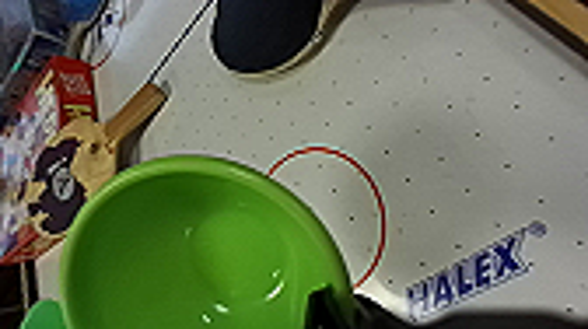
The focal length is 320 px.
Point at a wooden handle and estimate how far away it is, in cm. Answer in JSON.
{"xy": [145, 103], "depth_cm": 39.6}
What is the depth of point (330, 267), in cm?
11.8
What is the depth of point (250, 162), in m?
0.312
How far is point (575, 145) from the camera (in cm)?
17.3
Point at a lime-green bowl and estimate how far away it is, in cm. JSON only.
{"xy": [201, 250], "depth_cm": 14.9}
